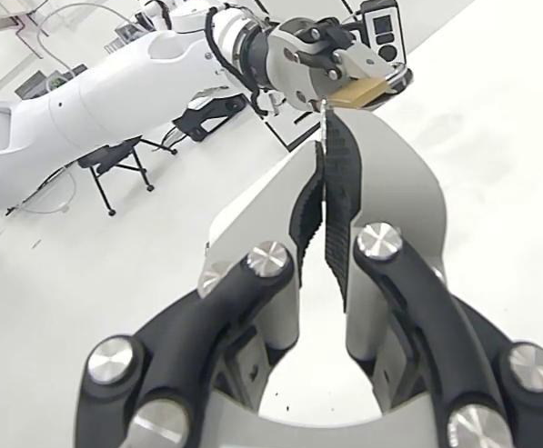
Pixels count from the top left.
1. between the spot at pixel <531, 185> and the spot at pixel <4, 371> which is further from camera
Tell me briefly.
The spot at pixel <4, 371>, by depth.
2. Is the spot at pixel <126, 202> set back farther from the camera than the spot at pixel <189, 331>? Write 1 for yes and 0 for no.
1
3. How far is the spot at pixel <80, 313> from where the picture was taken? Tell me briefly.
Roughly 2.97 m.
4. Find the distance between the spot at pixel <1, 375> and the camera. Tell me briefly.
Close to 3.08 m.
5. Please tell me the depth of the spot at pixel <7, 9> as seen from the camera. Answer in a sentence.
Its depth is about 5.59 m.
